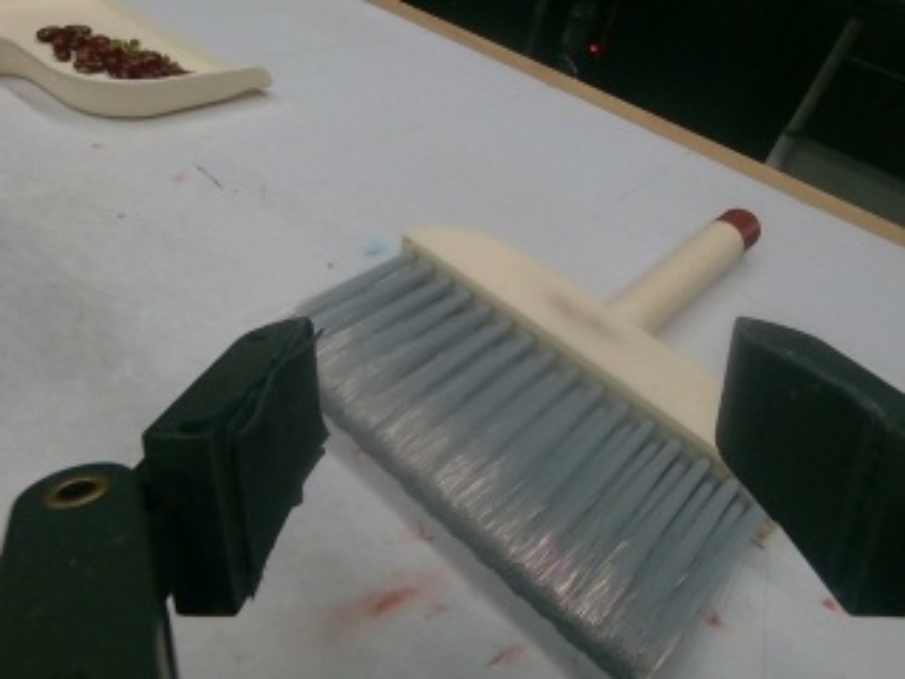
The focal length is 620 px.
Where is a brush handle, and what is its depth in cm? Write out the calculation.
Pixel: (694, 264)
Edge pixels: (674, 251), (705, 288)
Apparent size = √((705 − 674)² + (288 − 251)²) = 48 px
Physical size ≈ 2.1 cm
Depth = focal length × physical size ÷ apparent size = 620 × 2.1 ÷ 48 = 27.1 cm
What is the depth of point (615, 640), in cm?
14.2
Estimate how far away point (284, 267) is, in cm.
24.0
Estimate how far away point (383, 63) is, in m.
0.43
